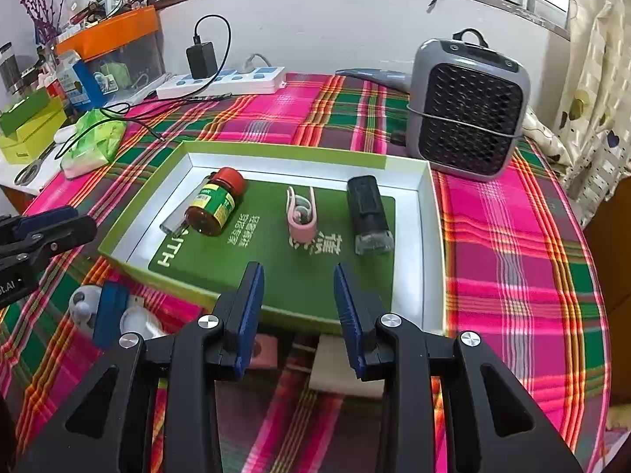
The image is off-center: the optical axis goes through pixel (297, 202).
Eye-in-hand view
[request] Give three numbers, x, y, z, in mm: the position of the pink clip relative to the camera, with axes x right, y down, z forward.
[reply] (4, 10, 206)
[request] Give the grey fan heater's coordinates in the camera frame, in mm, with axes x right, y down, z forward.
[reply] (153, -74, 196)
